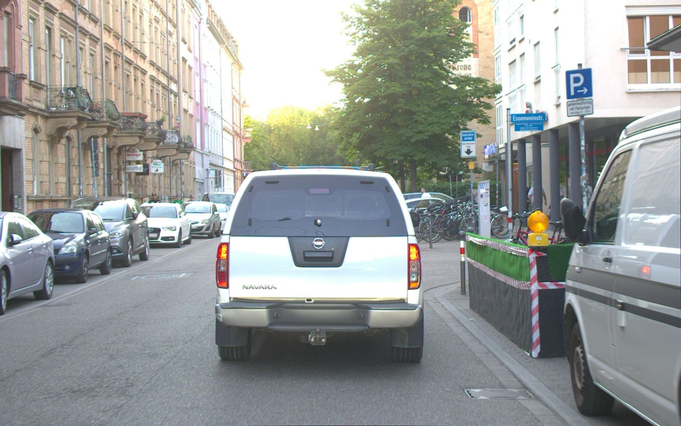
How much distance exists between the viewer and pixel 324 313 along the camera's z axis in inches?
391

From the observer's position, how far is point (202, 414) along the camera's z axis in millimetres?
8503

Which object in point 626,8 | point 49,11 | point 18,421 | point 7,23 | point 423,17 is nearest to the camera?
point 18,421

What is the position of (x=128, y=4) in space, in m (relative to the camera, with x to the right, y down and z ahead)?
(-9.59, -9.29, 55.61)

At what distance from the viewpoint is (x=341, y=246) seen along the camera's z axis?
32.7ft

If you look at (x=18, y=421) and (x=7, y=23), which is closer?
(x=18, y=421)

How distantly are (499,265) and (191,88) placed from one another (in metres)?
65.6

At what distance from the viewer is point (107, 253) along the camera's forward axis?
24242 millimetres

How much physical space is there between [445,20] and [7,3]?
78.7 ft

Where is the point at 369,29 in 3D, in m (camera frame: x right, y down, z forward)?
(1.39, -8.06, 55.03)

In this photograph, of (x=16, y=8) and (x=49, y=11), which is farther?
(x=49, y=11)

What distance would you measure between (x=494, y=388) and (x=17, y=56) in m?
29.1

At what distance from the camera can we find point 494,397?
956cm

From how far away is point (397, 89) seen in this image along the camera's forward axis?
171 feet

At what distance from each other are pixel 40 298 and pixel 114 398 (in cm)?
1111

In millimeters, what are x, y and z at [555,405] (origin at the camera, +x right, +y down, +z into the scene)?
(1614, 1452, 9029)

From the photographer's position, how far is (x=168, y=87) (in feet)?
224

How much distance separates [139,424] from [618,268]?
10.9 feet

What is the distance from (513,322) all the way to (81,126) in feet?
97.8

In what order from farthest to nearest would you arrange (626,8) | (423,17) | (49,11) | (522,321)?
(423,17), (49,11), (626,8), (522,321)

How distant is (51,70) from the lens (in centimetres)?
4013

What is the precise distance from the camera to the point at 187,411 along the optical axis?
8.61 m

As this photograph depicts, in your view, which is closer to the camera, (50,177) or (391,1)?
(50,177)
